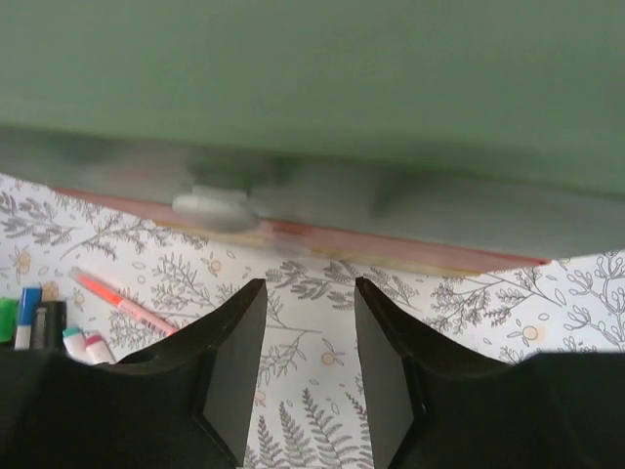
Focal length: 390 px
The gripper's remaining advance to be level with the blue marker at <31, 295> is 8 centimetres.
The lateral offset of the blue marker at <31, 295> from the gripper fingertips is 22 centimetres left.
